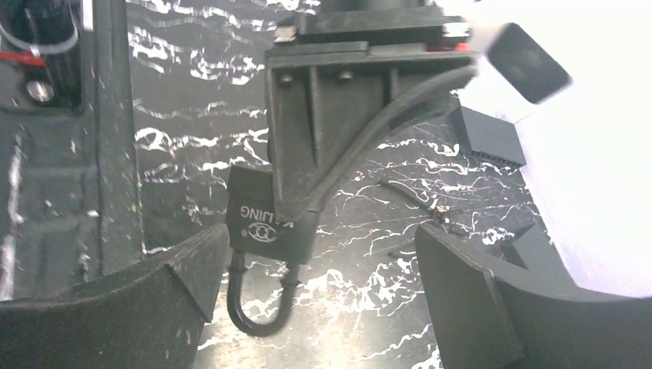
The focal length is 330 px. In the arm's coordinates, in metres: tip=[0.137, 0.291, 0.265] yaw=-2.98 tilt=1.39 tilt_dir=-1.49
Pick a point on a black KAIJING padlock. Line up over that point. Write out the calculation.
Black KAIJING padlock: pixel (277, 241)
Where the gripper would land: (289, 257)
Error right in the picture ≈ -0.008 m
Error up in the picture ≈ 0.007 m
Picture right, in the arm's axes = (cos(yaw), sin(yaw)) = (cos(-2.98), sin(-2.98)) = (-0.987, -0.161)
Picture up, in the arm's axes = (-sin(yaw), cos(yaw)) = (0.161, -0.987)
Move = error right × picture right + error up × picture up = -0.008 × (-0.987, -0.161) + 0.007 × (0.161, -0.987) = (0.009, -0.006) m
Goal = tip + move = (0.137, 0.291) + (0.009, -0.006) = (0.146, 0.285) m
Distance to move = √(0.009² + (-0.006)²) = 0.011 m
Lined up before moving (within 0.02 m)? 0.011 < 0.02, so yes
